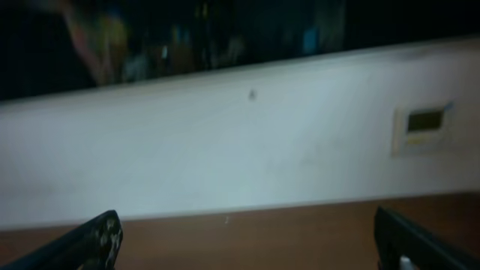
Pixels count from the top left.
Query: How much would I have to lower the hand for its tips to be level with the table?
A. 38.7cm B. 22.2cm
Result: A
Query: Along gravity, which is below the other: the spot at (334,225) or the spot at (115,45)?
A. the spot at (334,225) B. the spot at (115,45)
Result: A
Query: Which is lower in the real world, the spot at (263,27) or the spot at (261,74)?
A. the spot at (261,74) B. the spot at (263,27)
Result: A
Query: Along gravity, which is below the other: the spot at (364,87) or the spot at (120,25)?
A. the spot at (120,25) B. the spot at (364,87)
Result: B
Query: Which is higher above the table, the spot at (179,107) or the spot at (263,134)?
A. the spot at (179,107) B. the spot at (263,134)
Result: A
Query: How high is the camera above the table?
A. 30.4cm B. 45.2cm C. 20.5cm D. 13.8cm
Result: B
